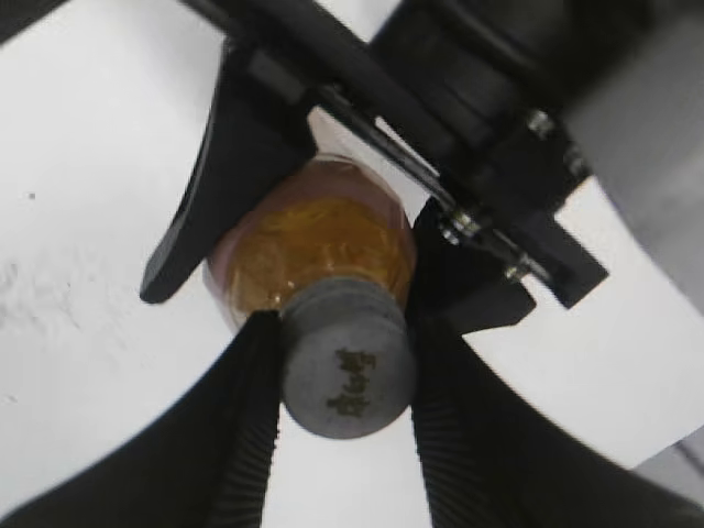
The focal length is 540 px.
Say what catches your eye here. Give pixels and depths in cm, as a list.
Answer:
- grey cap (349, 373): 10.3 cm

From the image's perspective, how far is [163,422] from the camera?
0.08 meters

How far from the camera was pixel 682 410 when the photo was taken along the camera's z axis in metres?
0.46

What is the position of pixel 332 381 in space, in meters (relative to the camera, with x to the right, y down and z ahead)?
(-0.004, 0.026, 0.103)

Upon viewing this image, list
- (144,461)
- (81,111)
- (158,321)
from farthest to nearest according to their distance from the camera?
(158,321) → (81,111) → (144,461)

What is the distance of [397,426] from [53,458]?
0.752ft

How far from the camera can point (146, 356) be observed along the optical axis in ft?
1.09

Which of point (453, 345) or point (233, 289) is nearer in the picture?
point (453, 345)

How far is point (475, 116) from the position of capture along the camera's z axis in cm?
11.0

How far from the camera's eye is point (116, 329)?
32.1 cm

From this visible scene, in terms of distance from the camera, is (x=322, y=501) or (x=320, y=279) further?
(x=322, y=501)

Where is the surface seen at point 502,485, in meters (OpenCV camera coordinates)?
(0.017, 0.028, 0.062)

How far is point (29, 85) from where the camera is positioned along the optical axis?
26.4 centimetres

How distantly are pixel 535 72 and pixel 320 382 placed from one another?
0.232 feet

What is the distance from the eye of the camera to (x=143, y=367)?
0.34 meters

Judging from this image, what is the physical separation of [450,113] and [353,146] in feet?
0.64

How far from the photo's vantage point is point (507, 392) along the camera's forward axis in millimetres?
86

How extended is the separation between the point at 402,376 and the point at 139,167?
232 millimetres
